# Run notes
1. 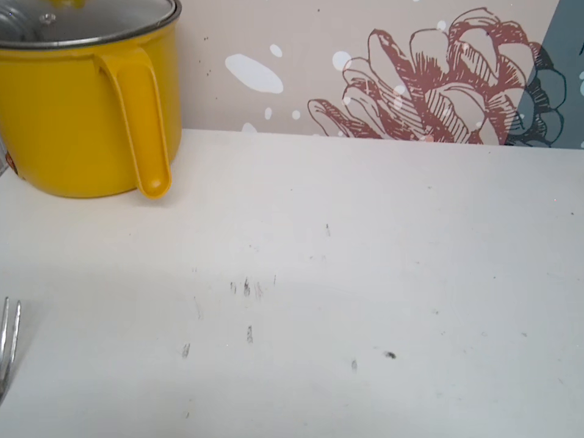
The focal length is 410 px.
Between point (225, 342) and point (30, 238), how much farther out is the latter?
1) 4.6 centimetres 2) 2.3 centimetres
1
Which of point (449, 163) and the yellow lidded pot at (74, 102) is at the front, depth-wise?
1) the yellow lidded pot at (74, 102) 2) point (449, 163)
1
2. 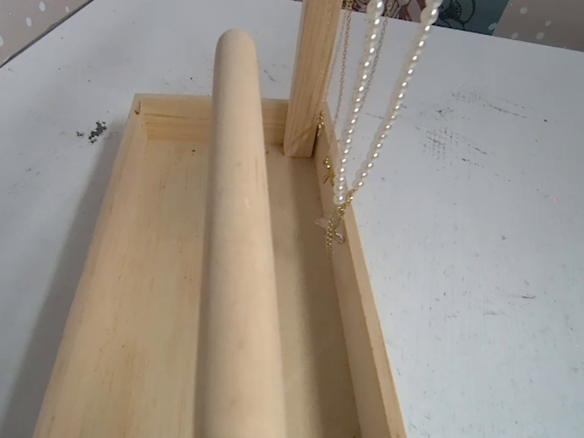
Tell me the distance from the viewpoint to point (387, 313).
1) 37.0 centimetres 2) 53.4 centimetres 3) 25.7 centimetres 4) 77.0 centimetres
3
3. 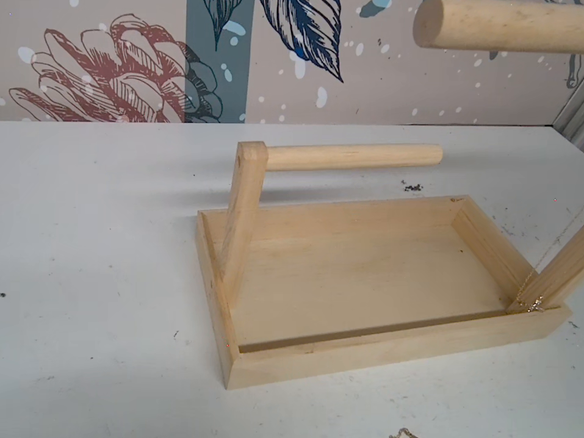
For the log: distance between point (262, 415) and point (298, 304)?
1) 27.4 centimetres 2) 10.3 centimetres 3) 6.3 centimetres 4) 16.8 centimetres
2
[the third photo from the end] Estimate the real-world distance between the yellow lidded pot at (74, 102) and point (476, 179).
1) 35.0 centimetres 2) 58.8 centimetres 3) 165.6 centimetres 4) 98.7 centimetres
1
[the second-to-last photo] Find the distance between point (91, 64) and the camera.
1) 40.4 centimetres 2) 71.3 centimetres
1
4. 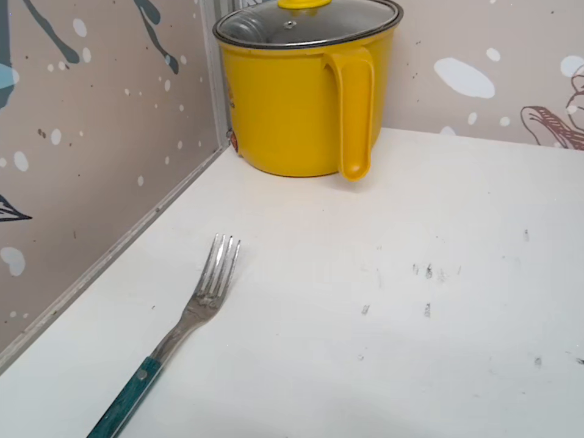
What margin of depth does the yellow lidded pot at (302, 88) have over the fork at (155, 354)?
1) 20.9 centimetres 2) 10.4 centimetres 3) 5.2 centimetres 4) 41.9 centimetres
2
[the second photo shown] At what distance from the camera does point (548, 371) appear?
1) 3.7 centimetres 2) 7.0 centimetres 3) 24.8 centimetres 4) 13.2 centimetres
3
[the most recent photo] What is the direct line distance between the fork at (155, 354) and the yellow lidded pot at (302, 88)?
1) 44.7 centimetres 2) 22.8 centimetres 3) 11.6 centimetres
2
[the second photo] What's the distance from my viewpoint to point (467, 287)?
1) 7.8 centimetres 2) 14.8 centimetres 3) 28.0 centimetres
3
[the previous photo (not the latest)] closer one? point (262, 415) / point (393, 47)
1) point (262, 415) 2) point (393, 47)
1
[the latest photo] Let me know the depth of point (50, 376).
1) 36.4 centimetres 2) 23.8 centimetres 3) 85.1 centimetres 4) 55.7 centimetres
2
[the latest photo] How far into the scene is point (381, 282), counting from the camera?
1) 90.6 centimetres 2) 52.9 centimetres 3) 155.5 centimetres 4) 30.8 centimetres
4
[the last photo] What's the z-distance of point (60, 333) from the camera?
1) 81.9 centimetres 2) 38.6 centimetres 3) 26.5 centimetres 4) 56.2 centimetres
3
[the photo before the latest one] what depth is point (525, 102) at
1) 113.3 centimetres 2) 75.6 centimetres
2
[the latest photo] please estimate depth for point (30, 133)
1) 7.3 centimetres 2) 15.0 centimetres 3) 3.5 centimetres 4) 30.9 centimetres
4
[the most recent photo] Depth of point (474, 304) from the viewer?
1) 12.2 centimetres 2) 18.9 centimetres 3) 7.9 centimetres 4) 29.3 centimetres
4
